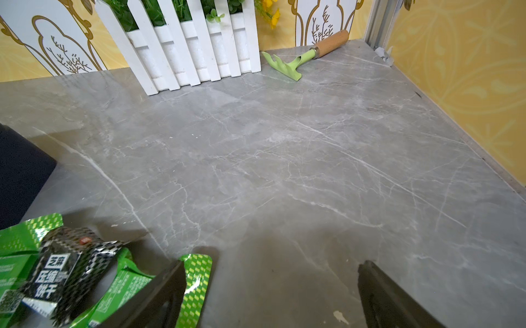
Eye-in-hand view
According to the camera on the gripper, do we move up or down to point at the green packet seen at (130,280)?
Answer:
down
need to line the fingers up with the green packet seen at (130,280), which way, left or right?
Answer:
left
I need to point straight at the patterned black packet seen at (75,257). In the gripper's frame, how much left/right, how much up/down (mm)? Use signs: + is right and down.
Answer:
[-139, 27]
